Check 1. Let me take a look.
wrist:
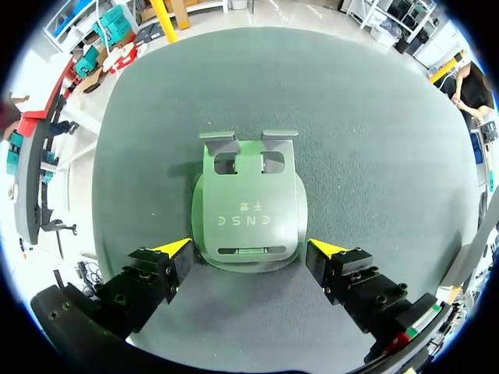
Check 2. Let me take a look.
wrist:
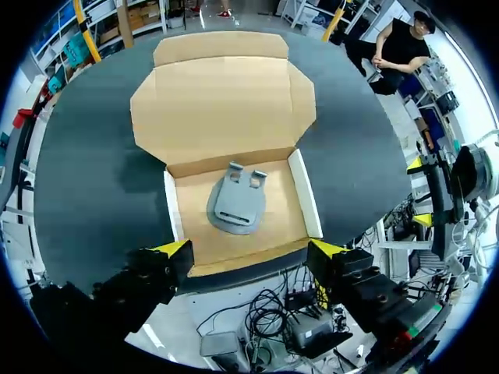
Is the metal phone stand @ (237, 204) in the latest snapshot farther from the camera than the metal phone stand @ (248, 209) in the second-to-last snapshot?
Yes.
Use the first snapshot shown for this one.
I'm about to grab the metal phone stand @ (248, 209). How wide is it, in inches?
3.3
